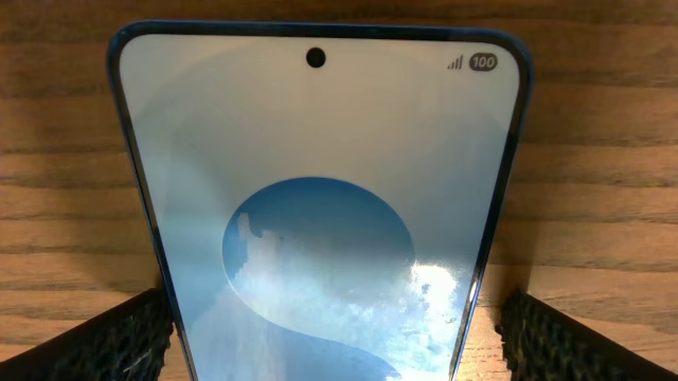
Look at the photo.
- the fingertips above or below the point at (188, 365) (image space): Above.
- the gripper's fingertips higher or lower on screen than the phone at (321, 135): Lower.
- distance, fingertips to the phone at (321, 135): 0.052 m.
